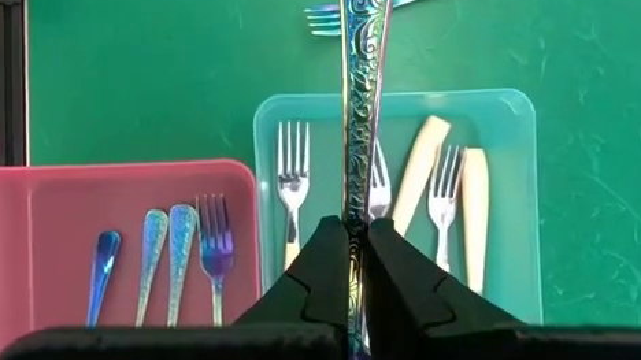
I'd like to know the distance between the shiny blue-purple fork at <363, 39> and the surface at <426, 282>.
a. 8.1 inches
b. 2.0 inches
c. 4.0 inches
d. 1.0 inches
b
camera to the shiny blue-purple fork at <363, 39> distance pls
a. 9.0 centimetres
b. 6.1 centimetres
a
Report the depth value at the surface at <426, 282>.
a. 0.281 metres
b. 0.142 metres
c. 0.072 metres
c
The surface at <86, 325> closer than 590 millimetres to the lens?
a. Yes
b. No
a
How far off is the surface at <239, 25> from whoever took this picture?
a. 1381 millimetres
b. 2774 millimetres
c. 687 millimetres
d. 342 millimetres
d
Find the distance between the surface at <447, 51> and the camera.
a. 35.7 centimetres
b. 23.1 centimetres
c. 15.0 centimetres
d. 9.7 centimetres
a
